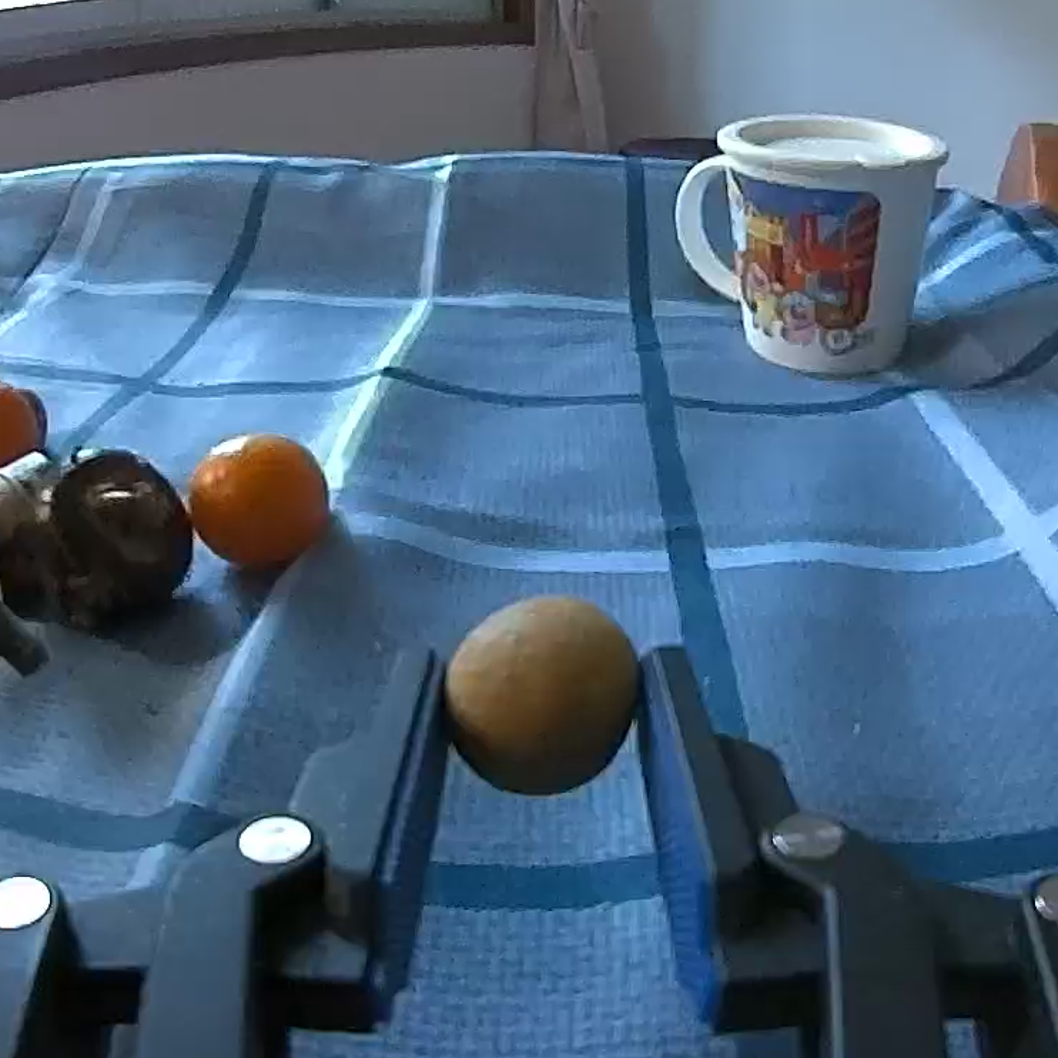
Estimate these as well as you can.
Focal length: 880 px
[request] Which object is physically narrower, the smooth orange seen at (255, 495) or the smaller brown-yellow round fruit seen at (548, 675)?
[reply] smaller brown-yellow round fruit
[request] Across the image, toward the smooth orange seen at (255, 495), which way does the smaller brown-yellow round fruit seen at (548, 675) need to go? Left or right?
[reply] left
[request] Relative to where the smooth orange seen at (255, 495) is, is the smaller brown-yellow round fruit seen at (548, 675) closer to the lens or farther from it?
[reply] closer
[request] Where is the smaller brown-yellow round fruit seen at (548, 675) vertically in the frame compared to the smooth orange seen at (255, 495), up or down?
[reply] down
